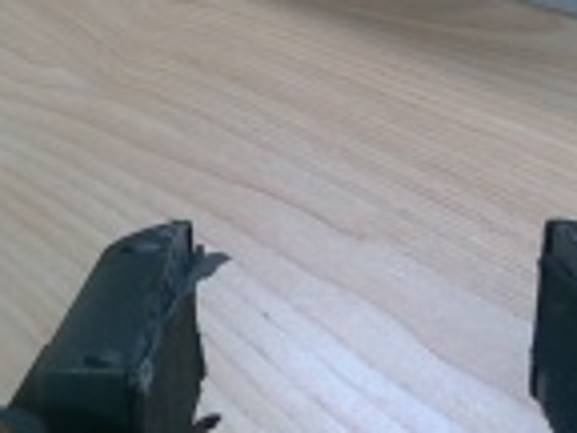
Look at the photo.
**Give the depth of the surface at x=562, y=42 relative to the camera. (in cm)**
26.3 centimetres

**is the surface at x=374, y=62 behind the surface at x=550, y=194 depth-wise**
yes

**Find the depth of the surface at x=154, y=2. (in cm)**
33.8 centimetres

